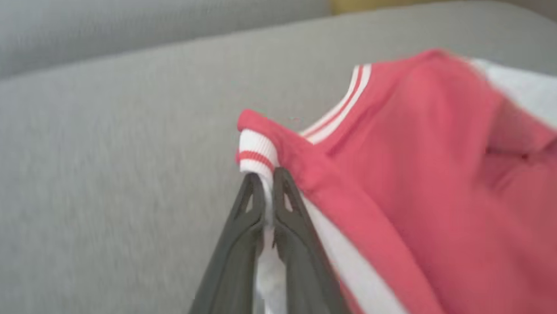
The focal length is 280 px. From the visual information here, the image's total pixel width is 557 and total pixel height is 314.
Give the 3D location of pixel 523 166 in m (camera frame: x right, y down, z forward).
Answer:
(0.142, 0.006, 0.163)

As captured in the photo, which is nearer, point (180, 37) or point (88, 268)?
point (88, 268)

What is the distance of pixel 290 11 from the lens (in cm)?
46.1

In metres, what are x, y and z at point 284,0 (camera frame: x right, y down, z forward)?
(0.010, -0.259, 0.453)

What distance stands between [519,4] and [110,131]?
0.76 metres

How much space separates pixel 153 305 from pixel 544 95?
0.31 meters

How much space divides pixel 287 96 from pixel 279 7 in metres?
0.30

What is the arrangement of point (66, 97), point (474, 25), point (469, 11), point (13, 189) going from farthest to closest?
point (469, 11) → point (474, 25) → point (66, 97) → point (13, 189)

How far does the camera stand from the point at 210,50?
268mm

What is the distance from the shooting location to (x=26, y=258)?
0.427ft

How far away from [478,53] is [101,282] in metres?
0.40

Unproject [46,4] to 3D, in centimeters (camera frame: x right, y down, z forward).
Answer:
(-29.9, -19.8, 33.2)

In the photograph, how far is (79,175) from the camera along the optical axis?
163mm

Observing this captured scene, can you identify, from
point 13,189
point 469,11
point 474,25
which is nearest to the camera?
point 13,189

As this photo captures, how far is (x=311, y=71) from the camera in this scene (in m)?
0.25

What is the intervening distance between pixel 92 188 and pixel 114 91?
96 millimetres

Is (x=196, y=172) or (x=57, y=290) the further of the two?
(x=196, y=172)

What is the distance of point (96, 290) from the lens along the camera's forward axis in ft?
0.41

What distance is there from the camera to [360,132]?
7.35 inches

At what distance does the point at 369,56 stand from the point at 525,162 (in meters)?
0.16

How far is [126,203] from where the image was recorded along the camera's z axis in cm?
15.4

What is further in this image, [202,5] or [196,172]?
[202,5]

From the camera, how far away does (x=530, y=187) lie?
154 millimetres
